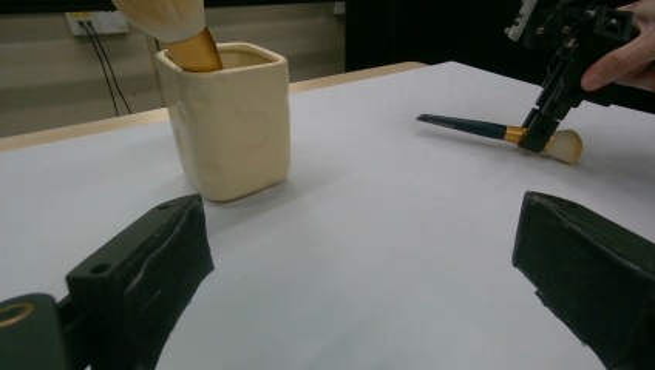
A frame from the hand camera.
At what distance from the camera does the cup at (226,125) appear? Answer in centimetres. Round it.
Depth: 24 cm.
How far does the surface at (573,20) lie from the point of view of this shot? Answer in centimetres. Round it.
30 cm.
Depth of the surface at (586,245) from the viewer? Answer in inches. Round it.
The depth is 3 in.
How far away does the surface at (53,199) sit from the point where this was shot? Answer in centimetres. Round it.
Maybe 28 cm.
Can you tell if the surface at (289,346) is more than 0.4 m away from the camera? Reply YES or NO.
NO
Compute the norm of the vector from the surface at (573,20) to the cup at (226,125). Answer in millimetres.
About 314 mm apart.
